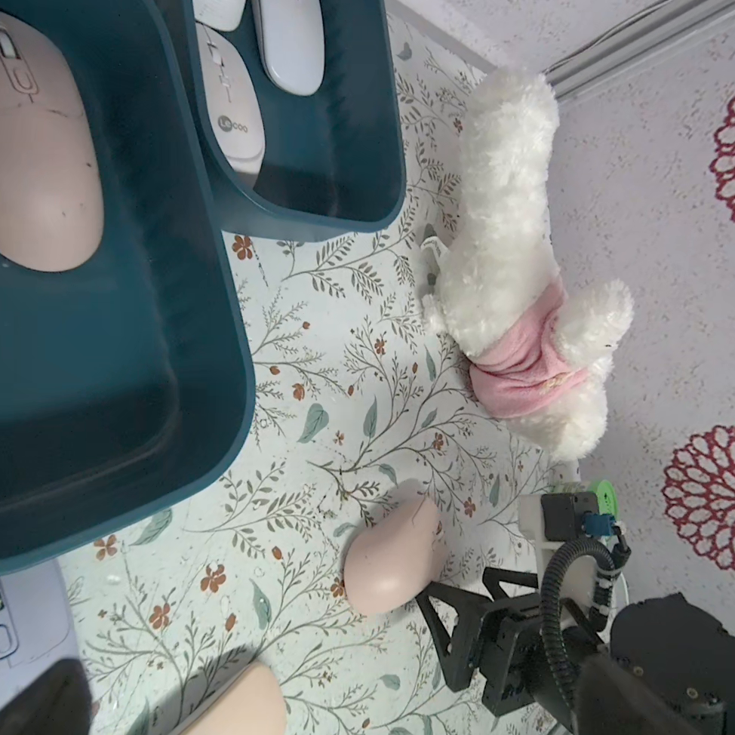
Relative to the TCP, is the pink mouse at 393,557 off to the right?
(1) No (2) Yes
(2)
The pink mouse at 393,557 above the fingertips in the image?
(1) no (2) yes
(2)
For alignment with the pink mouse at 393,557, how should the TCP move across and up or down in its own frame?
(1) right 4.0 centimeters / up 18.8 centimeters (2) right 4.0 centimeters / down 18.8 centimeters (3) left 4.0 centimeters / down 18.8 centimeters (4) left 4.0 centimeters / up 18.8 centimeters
(2)
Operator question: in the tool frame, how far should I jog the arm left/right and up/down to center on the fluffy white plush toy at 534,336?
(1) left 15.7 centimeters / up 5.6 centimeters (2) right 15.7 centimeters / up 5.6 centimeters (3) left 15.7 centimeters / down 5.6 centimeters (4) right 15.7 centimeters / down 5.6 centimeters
(4)
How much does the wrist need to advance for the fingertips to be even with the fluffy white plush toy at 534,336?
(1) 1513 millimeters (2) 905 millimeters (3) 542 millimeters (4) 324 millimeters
(4)
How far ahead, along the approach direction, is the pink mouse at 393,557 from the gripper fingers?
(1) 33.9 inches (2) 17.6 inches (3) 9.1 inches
(3)
